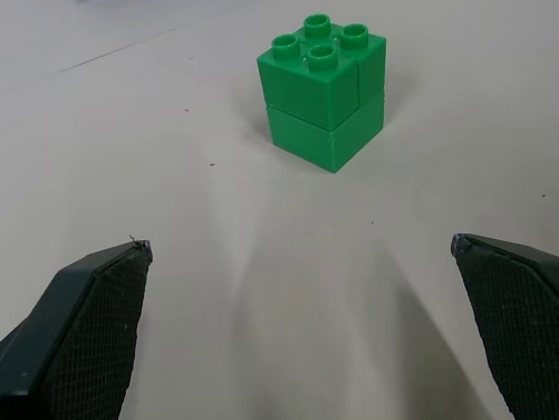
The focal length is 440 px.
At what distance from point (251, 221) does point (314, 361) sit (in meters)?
0.055

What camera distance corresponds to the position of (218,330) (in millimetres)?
121

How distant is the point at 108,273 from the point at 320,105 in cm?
9.1

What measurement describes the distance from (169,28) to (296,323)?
207 millimetres

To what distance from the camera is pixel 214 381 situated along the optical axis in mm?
111

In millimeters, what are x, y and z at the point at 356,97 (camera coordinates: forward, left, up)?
(149, -25, 37)

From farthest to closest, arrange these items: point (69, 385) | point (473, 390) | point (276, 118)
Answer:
point (276, 118), point (473, 390), point (69, 385)

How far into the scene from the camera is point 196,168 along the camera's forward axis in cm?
17.3

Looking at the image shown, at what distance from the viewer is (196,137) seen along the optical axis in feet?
0.608

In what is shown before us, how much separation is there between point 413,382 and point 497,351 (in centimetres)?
2.7

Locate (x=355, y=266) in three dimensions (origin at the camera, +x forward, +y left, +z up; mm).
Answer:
(130, -22, -17)

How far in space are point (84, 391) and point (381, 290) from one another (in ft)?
0.271

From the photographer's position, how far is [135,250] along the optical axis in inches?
3.64

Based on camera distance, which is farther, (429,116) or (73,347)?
(429,116)

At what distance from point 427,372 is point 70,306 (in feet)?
0.271

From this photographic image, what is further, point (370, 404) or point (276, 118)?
point (276, 118)

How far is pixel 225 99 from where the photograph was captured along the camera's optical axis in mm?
200

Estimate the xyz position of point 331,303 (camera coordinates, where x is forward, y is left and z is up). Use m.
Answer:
(0.123, -0.015, -0.026)

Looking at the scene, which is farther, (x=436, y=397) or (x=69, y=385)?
(x=436, y=397)

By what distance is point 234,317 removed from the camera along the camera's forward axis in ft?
0.404

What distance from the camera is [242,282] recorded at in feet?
0.432

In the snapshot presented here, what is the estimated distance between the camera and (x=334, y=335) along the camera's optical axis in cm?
11.6

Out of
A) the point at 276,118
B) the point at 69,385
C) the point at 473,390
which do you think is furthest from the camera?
the point at 276,118
